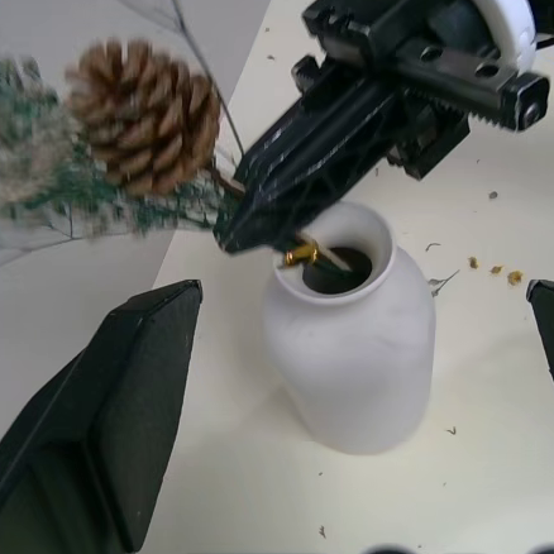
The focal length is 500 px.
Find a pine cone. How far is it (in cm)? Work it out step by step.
Position in the image: (147, 113)
Opposite edges: (112, 39), (183, 181)
Apparent size = √((183 - 112)² + (181 - 39)²) = 159 px
Actual size ≈ 4.0 cm
Distance = focal length × actual size / apparent size = 500 × 4.0 / 159 = 12.6 cm
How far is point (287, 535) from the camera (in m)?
0.236
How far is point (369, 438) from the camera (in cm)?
23.1
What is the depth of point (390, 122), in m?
0.152
